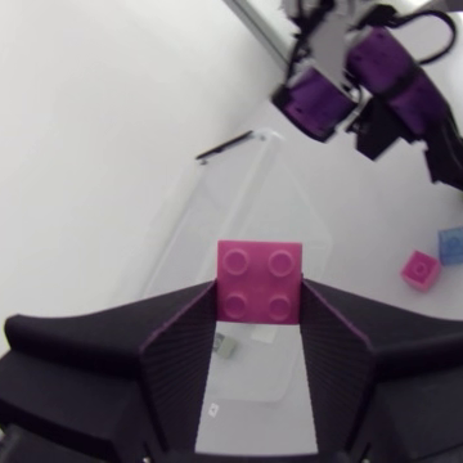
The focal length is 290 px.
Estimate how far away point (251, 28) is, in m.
0.838
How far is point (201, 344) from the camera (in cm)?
8.2
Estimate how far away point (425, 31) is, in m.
0.555
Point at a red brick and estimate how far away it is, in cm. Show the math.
Pixel: (259, 279)
Edge pixels: (256, 323), (260, 242)
Apparent size = √((260 − 256)² + (323 − 242)²) = 81 px
Real size ≈ 3.0 cm
Distance from the camera = focal length × real size / apparent size = 290 × 3.0 / 81 = 10.7 cm
